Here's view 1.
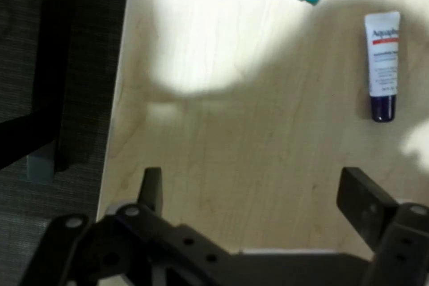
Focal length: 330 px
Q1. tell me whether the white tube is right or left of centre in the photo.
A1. right

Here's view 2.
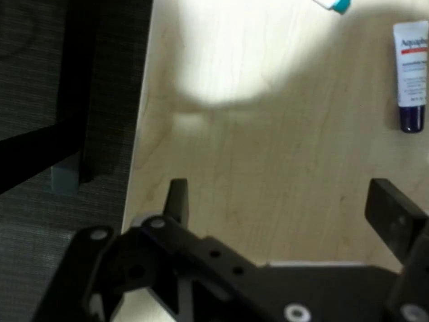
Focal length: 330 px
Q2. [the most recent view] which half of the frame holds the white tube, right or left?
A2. right

